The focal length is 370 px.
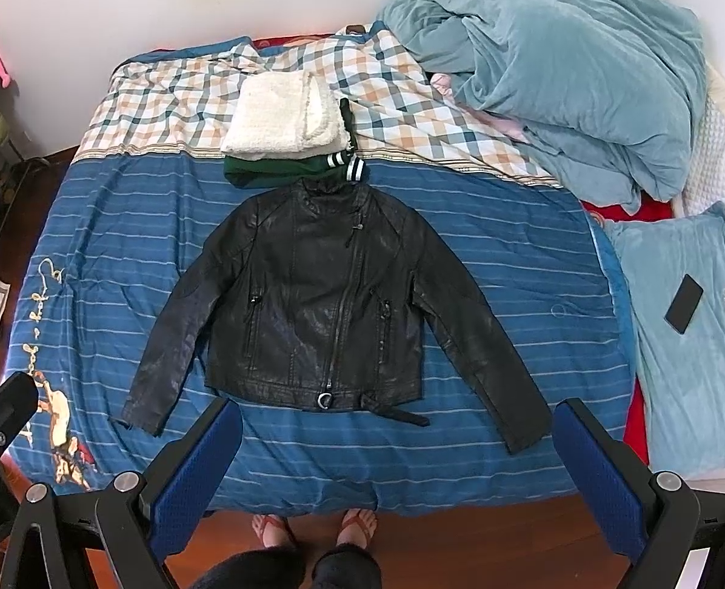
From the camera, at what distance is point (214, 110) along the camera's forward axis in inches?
38.77

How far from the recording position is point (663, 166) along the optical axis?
0.686m

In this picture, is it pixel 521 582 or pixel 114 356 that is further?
pixel 521 582

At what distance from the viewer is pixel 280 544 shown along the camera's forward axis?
877 millimetres

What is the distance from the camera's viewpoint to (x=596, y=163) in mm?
837

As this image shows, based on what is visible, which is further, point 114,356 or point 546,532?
point 546,532

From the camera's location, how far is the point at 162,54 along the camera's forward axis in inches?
43.78

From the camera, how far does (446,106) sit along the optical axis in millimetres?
939

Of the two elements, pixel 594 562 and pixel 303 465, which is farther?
pixel 594 562

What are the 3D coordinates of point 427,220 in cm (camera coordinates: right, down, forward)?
(14.3, -16.6, 82.3)

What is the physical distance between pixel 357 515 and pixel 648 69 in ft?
4.707

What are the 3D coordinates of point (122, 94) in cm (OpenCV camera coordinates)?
(-88.7, -71.3, 101.3)

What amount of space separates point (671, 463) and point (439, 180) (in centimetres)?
88.9

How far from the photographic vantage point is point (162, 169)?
0.888m

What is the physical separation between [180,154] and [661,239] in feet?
4.384

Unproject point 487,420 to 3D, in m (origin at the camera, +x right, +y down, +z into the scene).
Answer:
(0.226, 0.231, 0.635)

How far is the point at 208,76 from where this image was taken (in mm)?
1059

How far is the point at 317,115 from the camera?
0.782 meters

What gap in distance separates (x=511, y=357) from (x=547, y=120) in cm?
59.0

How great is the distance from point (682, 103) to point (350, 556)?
1405 mm

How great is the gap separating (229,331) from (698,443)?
106.1 cm
